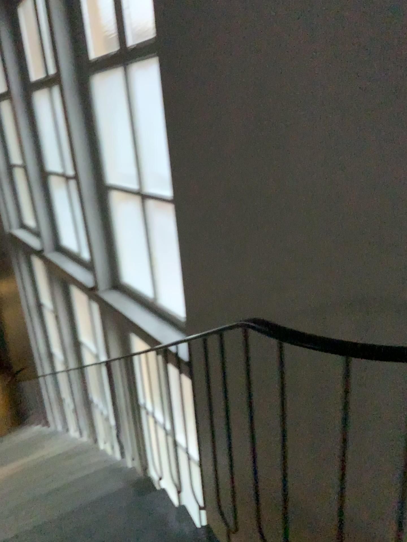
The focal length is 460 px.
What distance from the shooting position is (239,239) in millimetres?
1932

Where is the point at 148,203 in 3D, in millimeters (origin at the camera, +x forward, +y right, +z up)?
(3133, -373, 426)

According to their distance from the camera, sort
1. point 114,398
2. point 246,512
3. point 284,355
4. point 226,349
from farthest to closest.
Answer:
point 114,398 → point 246,512 → point 226,349 → point 284,355

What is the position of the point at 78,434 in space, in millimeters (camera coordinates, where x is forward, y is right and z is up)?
(4887, -1333, -1816)

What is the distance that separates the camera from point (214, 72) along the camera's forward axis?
1798 millimetres

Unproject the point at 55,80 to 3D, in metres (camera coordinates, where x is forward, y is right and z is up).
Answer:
(3.83, -1.24, 1.55)

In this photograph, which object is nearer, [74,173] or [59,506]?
[59,506]

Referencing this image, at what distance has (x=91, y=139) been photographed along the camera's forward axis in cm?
359

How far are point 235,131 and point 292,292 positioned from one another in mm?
664

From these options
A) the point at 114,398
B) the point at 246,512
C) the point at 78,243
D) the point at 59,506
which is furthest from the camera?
the point at 78,243

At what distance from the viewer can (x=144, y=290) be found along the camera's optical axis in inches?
139

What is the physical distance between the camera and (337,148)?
139cm

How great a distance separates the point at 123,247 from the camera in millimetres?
3758

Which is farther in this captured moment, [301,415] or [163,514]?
[163,514]

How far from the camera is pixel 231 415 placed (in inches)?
88.1

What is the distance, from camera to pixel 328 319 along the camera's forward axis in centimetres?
161

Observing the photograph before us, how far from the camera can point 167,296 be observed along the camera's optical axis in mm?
3203

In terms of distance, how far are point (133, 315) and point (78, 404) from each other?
6.30ft

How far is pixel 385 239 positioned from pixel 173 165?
1199mm

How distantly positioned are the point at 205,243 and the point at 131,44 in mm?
1588

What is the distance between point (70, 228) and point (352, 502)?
3.20 m

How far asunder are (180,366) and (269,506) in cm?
84
